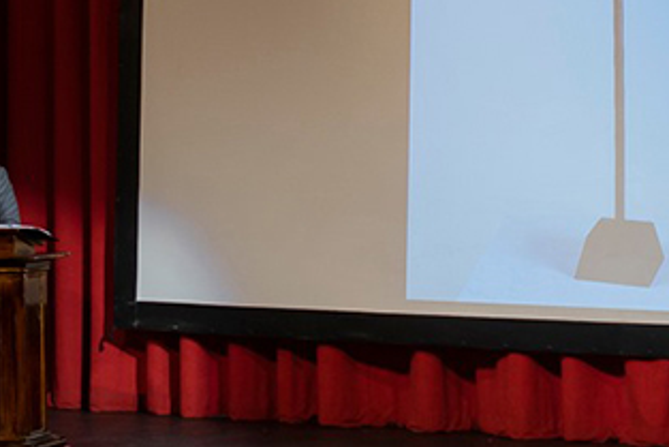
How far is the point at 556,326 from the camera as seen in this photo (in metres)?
7.88

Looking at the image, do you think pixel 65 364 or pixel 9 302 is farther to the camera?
pixel 65 364

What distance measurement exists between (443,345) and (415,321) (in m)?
0.15

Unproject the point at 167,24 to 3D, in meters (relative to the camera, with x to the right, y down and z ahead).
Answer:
(-0.72, -0.86, 8.69)

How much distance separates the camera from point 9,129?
30.2 ft

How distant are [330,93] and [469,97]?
0.63 meters

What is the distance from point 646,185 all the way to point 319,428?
179 cm

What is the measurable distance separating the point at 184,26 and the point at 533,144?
5.56 ft

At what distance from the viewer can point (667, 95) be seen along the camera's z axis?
7.67 metres

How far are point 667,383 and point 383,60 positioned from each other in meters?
1.73

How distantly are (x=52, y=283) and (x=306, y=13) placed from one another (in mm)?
1812

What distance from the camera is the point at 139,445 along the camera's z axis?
26.1ft

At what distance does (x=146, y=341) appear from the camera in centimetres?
901

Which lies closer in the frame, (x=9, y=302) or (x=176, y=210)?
(x=9, y=302)

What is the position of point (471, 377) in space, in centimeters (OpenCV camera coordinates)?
(56, 63, 837)

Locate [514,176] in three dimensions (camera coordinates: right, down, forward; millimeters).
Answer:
(706, -186, 7945)

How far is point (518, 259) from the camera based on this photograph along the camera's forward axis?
7947mm

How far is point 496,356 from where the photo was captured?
326 inches

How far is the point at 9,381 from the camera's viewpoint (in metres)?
7.53

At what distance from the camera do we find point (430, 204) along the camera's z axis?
26.7ft
